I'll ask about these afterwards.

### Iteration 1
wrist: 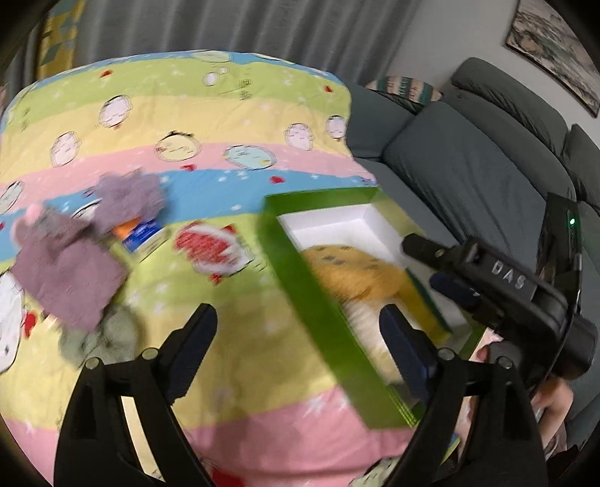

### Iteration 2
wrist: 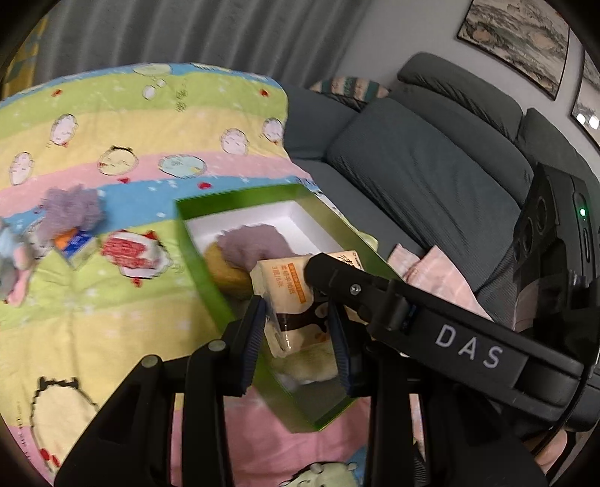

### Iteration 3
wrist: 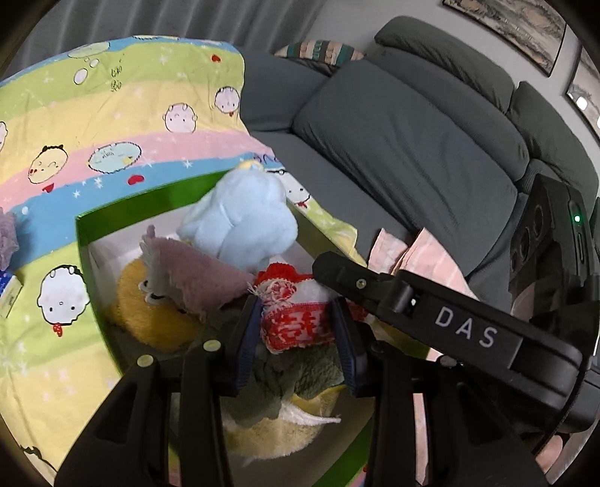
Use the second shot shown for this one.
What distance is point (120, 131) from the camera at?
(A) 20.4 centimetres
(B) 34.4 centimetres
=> (B)
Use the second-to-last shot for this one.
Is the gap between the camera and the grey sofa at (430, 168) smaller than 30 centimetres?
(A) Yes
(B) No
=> (B)
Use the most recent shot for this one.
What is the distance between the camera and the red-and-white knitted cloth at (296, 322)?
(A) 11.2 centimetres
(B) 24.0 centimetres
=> (A)
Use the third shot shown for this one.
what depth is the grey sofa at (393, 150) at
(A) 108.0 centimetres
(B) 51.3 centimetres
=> (B)
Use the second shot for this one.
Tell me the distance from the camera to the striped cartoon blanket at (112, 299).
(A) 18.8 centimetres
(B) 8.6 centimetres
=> (A)
